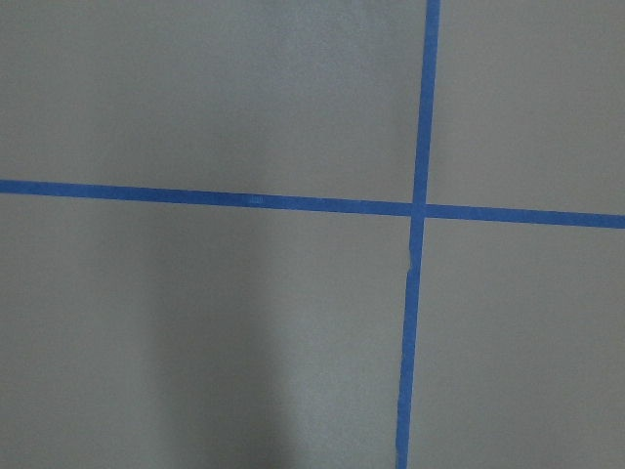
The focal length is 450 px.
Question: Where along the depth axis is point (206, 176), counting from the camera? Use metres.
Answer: 0.335

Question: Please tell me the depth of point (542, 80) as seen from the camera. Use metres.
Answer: 0.334

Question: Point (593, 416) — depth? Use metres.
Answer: 0.346

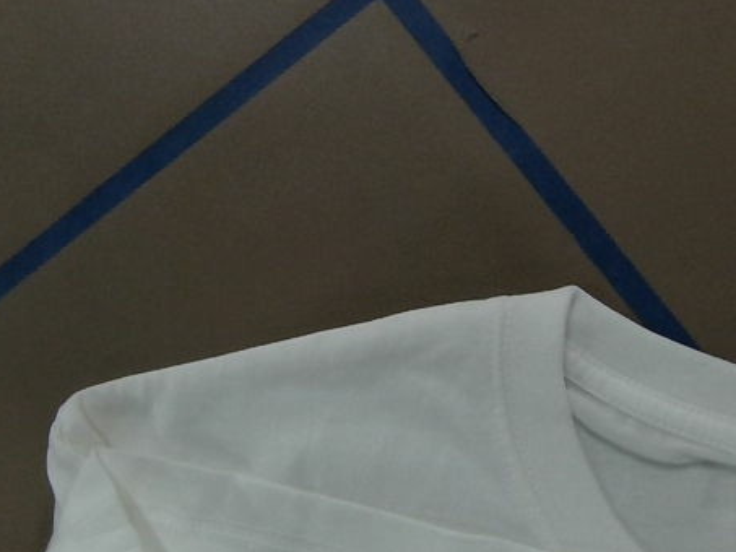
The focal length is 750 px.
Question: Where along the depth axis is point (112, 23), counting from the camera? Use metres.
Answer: 0.274

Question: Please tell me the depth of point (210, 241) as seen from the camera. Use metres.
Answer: 0.268

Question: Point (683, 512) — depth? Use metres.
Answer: 0.244

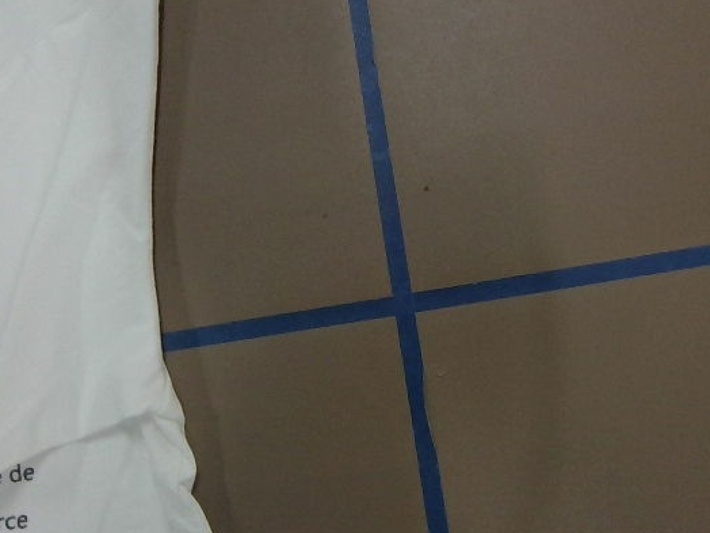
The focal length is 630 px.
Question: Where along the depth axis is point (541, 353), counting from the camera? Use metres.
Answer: 0.310

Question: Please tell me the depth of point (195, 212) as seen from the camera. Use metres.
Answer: 0.334

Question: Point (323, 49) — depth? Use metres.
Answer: 0.335

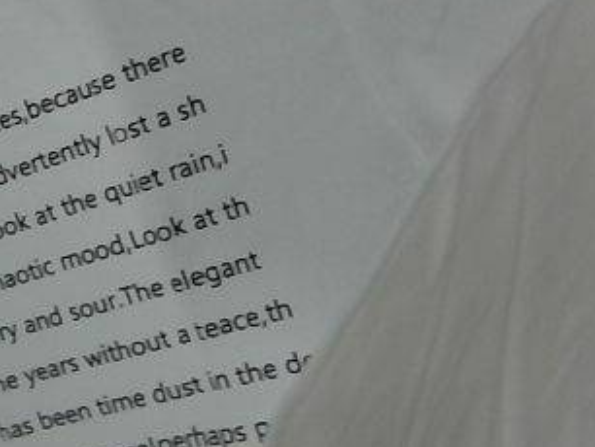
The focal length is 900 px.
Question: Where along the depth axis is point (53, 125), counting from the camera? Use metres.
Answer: 0.379

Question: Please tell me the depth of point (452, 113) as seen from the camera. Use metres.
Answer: 0.346

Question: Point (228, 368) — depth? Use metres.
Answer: 0.388

